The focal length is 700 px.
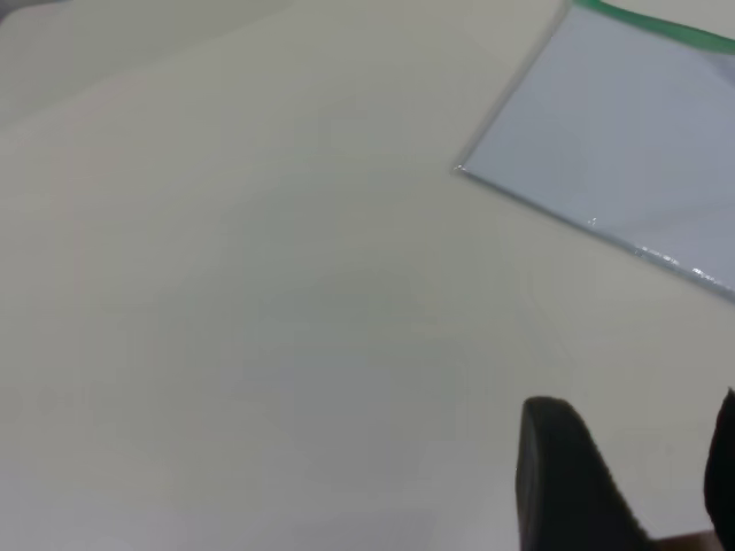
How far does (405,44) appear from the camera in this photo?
2.136ft

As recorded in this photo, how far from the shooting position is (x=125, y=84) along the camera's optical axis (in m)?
0.647

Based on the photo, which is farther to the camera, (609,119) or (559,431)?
(609,119)

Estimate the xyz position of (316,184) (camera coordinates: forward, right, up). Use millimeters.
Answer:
(591, -50, 84)

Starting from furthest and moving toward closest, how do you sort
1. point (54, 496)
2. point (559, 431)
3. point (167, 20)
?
point (167, 20)
point (54, 496)
point (559, 431)

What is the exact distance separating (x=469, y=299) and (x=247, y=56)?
0.314 meters

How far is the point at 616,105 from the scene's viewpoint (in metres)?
0.608

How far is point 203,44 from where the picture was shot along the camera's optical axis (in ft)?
2.176

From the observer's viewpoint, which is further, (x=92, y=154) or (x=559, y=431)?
(x=92, y=154)

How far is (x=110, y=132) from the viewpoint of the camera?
2.050 feet

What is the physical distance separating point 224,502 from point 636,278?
1.127 ft

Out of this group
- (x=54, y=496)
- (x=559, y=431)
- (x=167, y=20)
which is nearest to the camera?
(x=559, y=431)

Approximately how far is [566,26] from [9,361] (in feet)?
1.804

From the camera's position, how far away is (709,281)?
0.532 metres

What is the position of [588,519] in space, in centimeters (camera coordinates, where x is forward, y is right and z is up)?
(8.6, 2.6, -2.9)

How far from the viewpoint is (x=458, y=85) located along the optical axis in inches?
24.70

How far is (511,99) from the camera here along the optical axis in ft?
2.025

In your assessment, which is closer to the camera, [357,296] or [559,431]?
[559,431]

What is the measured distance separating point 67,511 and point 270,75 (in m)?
0.398

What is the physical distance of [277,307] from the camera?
54.5cm

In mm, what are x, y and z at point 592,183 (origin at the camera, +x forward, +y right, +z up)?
(575, 176, 82)

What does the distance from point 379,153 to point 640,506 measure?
338 mm

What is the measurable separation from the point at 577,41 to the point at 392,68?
16.8 centimetres
